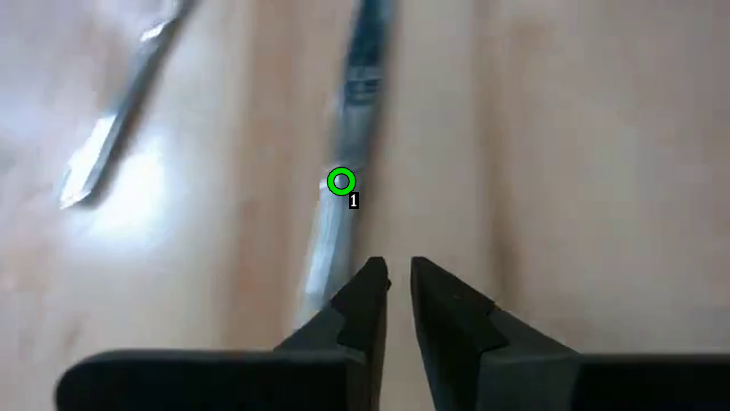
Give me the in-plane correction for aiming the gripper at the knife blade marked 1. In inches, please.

left 0.8 in, up 0.5 in

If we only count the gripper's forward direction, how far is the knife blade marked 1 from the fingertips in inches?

about 2.1 in

